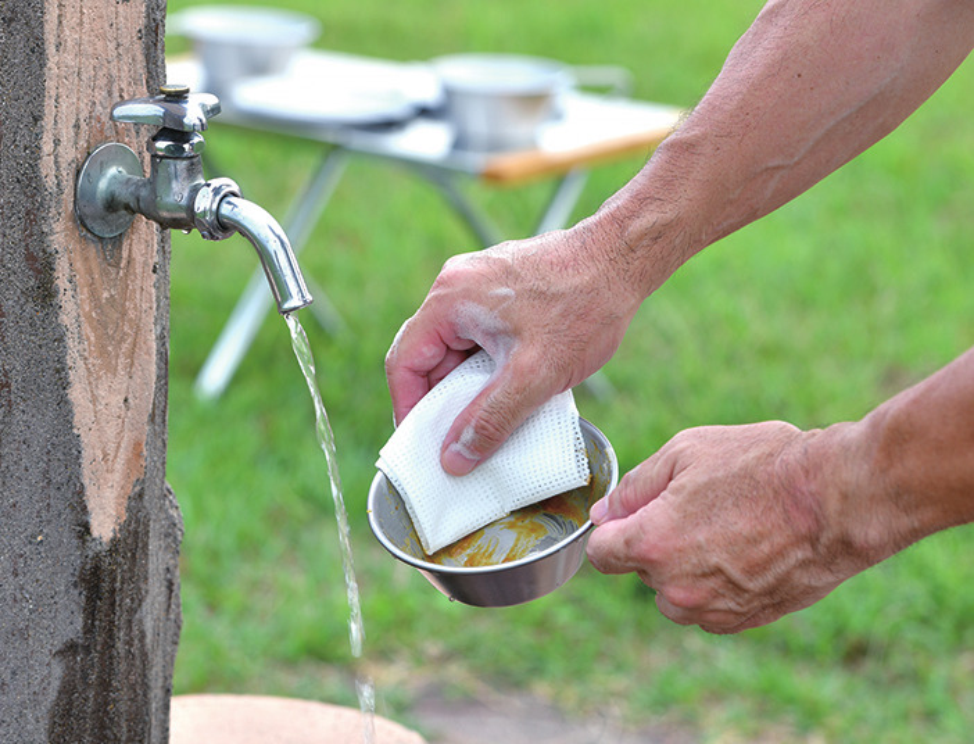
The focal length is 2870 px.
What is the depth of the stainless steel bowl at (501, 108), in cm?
299.8
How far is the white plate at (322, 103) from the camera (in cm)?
375.0
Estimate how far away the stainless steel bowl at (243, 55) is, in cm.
389.6
